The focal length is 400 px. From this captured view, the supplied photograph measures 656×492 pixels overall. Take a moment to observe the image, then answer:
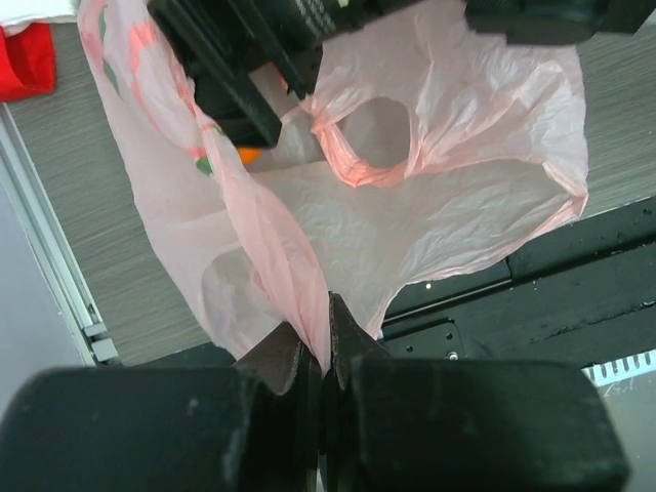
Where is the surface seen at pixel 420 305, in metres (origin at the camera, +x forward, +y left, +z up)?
(0.400, -0.091, -0.057)

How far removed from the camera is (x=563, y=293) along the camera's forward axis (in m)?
0.388

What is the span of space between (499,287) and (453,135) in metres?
0.186

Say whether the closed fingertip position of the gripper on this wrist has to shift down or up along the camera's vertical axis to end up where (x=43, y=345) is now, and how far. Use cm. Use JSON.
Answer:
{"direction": "down", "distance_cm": 8.3}

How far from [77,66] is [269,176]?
8.26 inches

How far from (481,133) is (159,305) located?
0.331 m

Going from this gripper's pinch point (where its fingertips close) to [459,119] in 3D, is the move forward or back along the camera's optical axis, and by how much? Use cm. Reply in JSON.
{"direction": "forward", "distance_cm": 12.0}

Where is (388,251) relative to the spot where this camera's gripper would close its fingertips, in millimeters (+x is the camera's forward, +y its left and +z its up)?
(184, -53, 15)

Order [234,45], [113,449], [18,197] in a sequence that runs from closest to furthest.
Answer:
[113,449] → [234,45] → [18,197]

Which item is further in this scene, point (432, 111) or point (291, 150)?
point (291, 150)

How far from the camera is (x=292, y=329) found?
0.103m

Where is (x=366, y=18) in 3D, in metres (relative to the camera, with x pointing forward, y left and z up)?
(0.214, -0.020, 0.123)

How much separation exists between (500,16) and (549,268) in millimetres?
287

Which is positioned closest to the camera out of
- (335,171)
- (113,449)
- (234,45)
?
(113,449)

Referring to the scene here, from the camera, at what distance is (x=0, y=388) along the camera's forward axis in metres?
0.373

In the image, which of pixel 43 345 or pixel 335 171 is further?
pixel 43 345

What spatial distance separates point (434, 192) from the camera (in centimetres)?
32.8

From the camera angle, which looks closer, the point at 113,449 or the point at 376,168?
the point at 113,449

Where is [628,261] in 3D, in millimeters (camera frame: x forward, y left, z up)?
(382, -288, -13)

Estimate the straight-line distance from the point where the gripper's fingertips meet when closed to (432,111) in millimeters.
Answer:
187

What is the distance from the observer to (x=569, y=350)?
39.4 centimetres

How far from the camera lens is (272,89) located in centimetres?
33.2

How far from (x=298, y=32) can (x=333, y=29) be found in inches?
0.78

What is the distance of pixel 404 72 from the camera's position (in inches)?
11.13

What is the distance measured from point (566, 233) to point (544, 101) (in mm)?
173

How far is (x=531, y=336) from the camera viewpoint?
39.4 cm

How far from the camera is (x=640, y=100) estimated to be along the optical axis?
0.358 m
